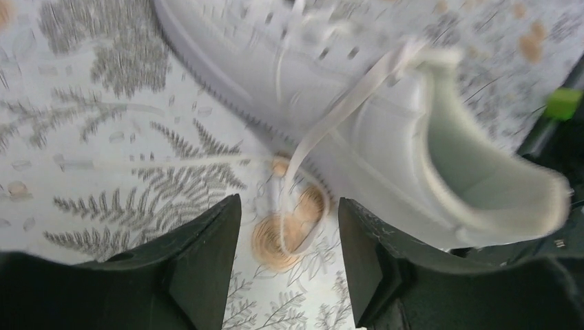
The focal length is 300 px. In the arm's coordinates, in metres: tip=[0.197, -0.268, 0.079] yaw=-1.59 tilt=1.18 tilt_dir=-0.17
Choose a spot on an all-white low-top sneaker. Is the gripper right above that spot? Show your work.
All-white low-top sneaker: pixel (346, 86)
Where the gripper would land: (258, 219)
Offset right in the picture ≈ 0.022 m
Offset up in the picture ≈ 0.058 m
Picture right, in the arm's axes = (cos(yaw), sin(yaw)) = (cos(-1.59), sin(-1.59)) = (-0.019, -1.000)
Picture up, in the arm's axes = (-sin(yaw), cos(yaw)) = (1.000, -0.019)
Move = offset right × picture right + offset up × picture up = 0.022 × (-0.019, -1.000) + 0.058 × (1.000, -0.019) = (0.058, -0.023) m
Target = tip + move = (0.197, -0.268) + (0.058, -0.023) = (0.255, -0.291) m
Distance to move = √(0.058² + (-0.023)²) = 0.062 m
Lined up (within 0.02 m)? 0.062 ≥ 0.02, so no
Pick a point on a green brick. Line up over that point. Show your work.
Green brick: pixel (565, 99)
Where the gripper would land: (258, 219)
Offset right in the picture ≈ 0.357 m
Offset up in the picture ≈ 0.149 m
Picture right, in the arm's axes = (cos(yaw), sin(yaw)) = (cos(-1.59), sin(-1.59)) = (-0.019, -1.000)
Picture up, in the arm's axes = (-sin(yaw), cos(yaw)) = (1.000, -0.019)
Move = offset right × picture right + offset up × picture up = 0.357 × (-0.019, -1.000) + 0.149 × (1.000, -0.019) = (0.142, -0.360) m
Target = tip + move = (0.197, -0.268) + (0.142, -0.360) = (0.339, -0.628) m
Distance to move = √(0.142² + (-0.360)²) = 0.387 m
Lined up already (within 0.02 m)? 0.387 ≥ 0.02, so no
